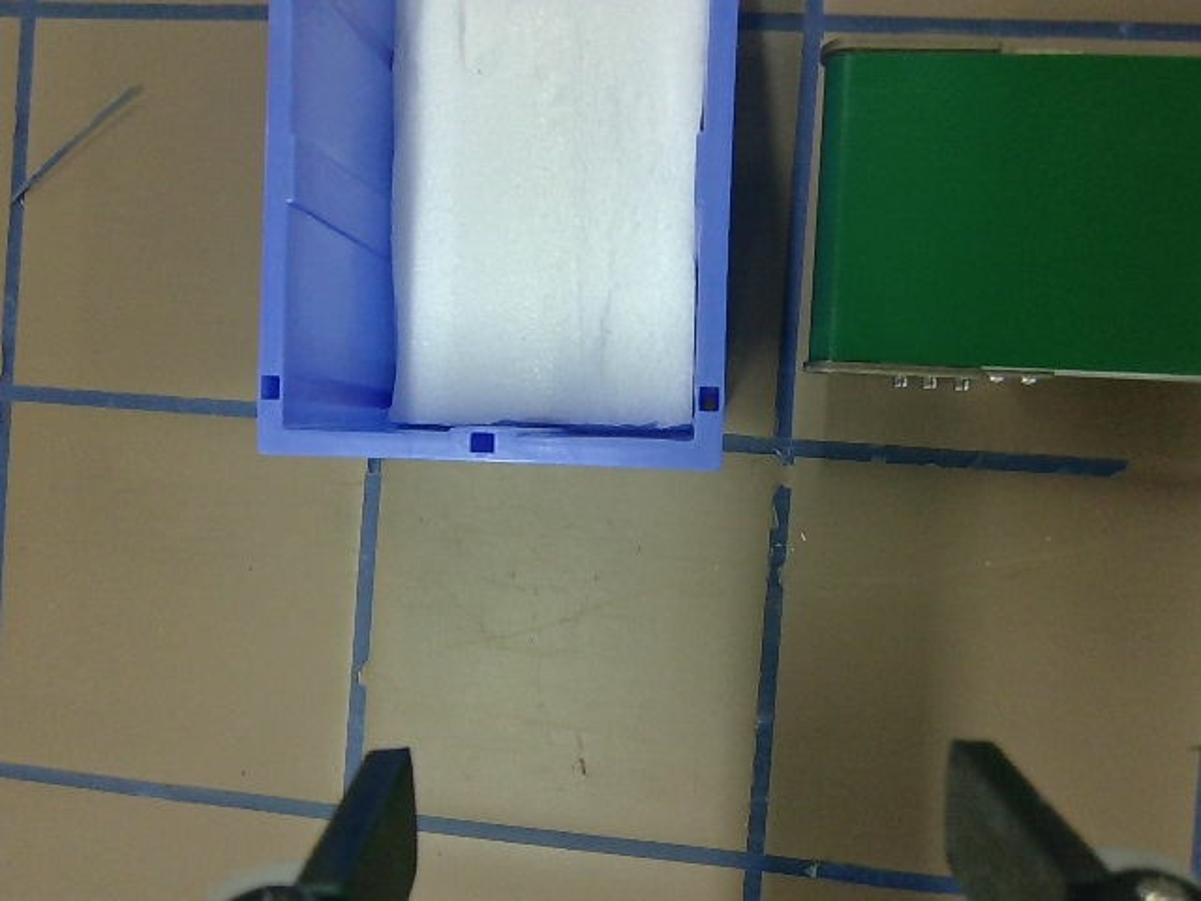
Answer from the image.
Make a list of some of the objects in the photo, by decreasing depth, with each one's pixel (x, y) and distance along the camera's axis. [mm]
1. white foam sheet: [545, 224], 471 mm
2. blue plastic bin: [327, 370], 417 mm

